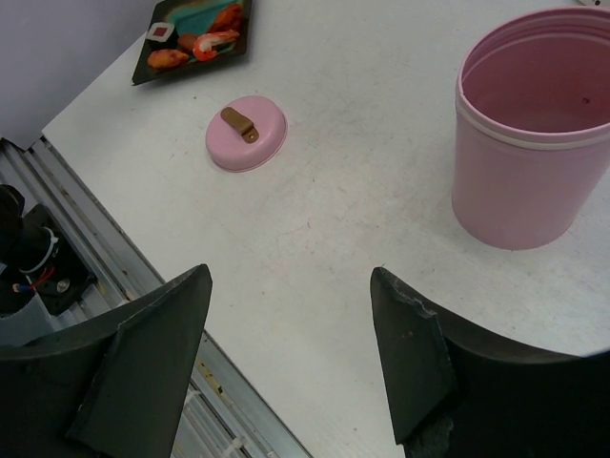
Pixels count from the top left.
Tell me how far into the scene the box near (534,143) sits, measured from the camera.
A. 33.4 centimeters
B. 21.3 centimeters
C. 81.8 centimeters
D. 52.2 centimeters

B

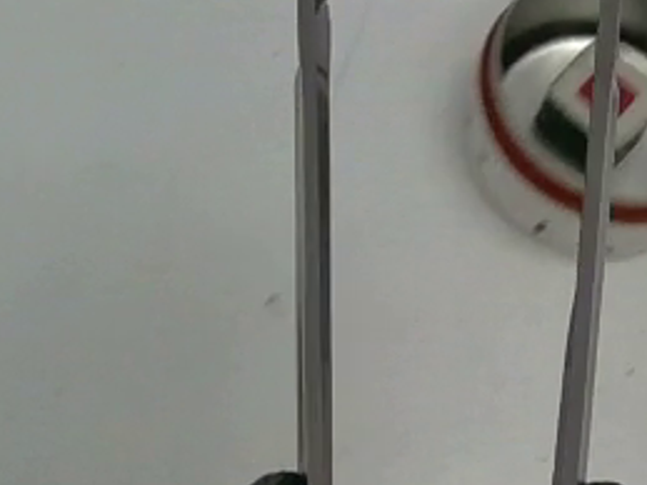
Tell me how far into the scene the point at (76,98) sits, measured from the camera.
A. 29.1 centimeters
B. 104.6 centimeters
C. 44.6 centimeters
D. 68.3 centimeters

C

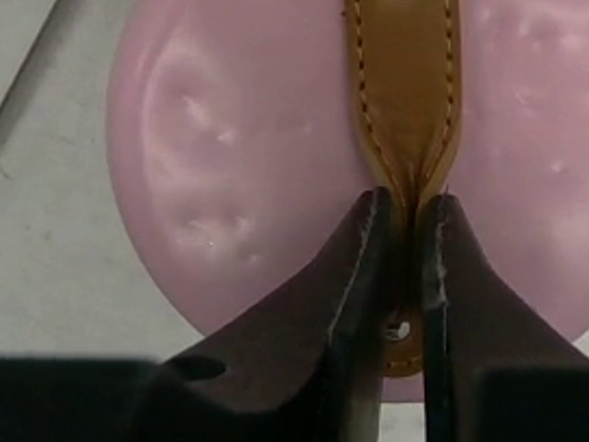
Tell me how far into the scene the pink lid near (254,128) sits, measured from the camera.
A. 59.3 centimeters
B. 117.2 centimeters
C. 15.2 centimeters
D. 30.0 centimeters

C

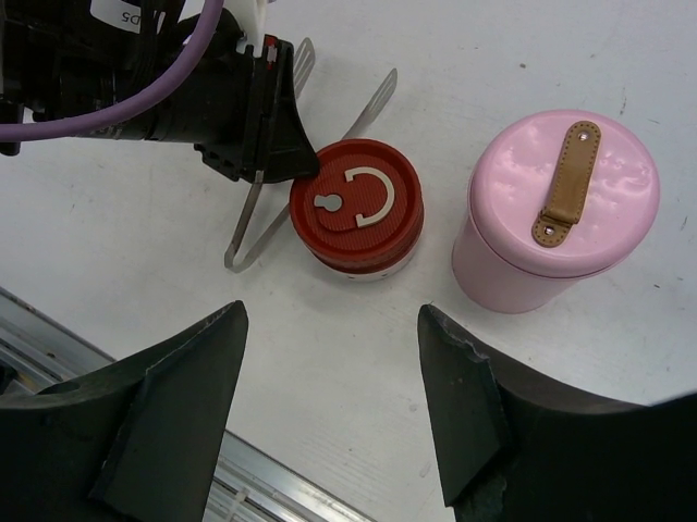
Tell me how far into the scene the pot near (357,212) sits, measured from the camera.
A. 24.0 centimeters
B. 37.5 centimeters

B

